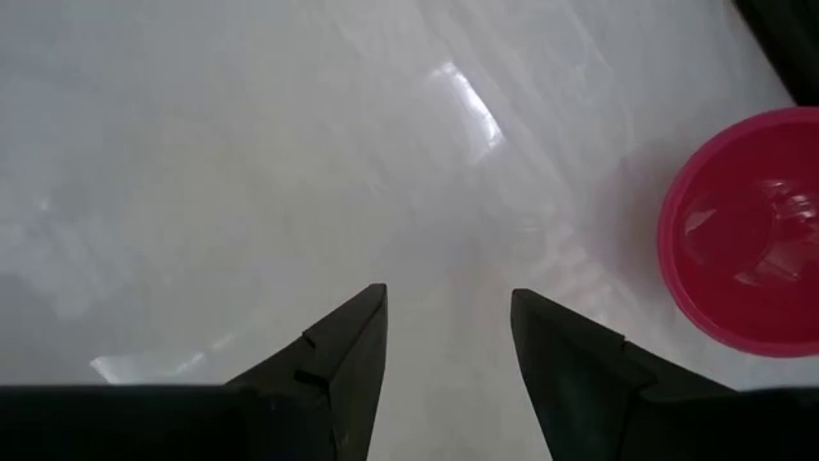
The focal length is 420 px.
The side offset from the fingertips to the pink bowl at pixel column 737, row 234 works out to 16.6 cm right.
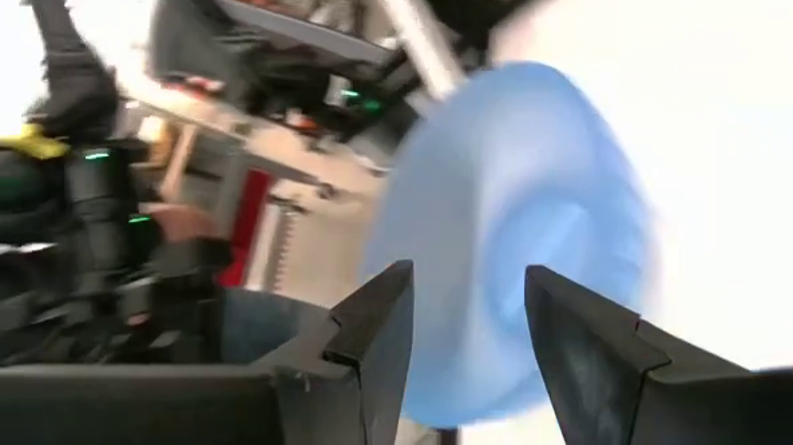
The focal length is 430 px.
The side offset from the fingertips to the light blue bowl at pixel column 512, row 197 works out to 4.4 cm right.
